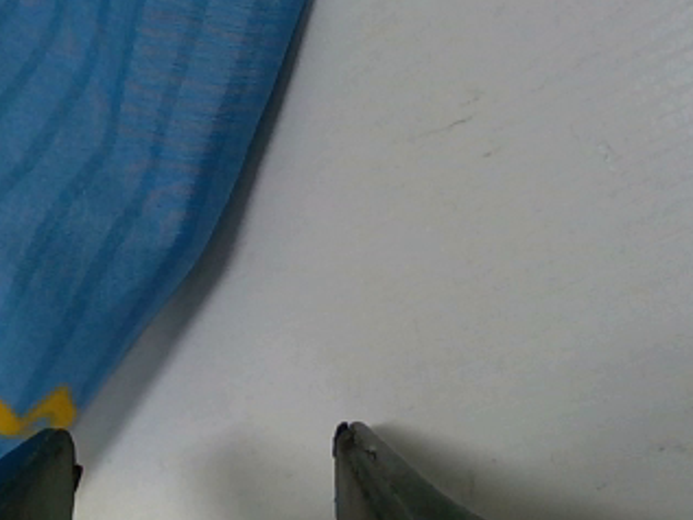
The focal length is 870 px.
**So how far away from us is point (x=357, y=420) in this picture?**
0.150 m

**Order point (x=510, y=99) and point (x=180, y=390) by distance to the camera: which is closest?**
Point (x=510, y=99)

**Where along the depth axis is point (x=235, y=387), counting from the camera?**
0.172 m

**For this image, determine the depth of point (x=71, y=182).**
0.155 m

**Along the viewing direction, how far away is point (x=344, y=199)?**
0.154 m

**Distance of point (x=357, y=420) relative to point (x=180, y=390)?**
0.048 m

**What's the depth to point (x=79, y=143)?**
0.158 m

